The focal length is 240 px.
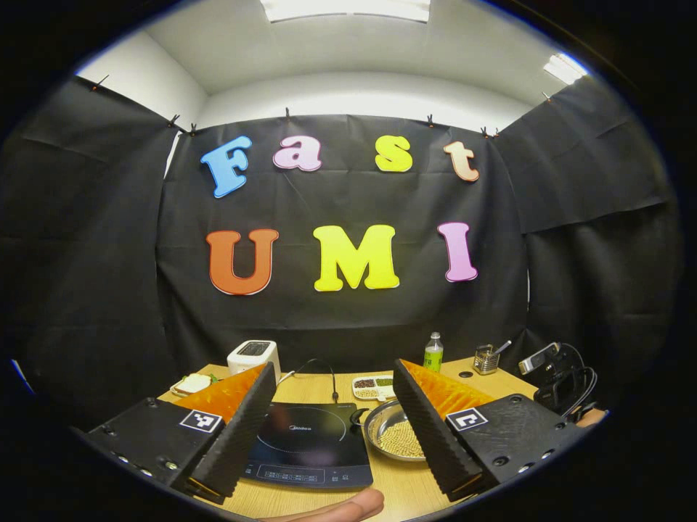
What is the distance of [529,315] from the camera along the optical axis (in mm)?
866

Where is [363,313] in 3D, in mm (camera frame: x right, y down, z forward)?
(62, 243, 920)

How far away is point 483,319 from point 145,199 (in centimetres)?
163.7

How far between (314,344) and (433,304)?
0.533m

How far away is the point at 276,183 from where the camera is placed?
0.958m

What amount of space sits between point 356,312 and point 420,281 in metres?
0.304

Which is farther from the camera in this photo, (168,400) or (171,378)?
(171,378)

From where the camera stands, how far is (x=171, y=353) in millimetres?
700

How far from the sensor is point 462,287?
954 millimetres

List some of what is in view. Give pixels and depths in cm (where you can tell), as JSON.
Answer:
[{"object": "pot", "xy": [377, 424]}, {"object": "cooktop", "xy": [311, 438], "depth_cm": 33.1}]

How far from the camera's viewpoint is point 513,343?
0.845 meters

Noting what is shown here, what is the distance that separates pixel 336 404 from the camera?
0.490m

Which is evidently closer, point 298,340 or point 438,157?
point 298,340

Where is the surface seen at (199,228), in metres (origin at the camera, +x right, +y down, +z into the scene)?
(-0.652, -0.169, 0.860)

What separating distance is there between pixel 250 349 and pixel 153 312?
495 millimetres

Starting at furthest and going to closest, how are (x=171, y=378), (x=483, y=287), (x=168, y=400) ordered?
(x=483, y=287) > (x=171, y=378) > (x=168, y=400)

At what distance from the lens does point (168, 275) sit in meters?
0.777

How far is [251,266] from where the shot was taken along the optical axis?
90.0cm
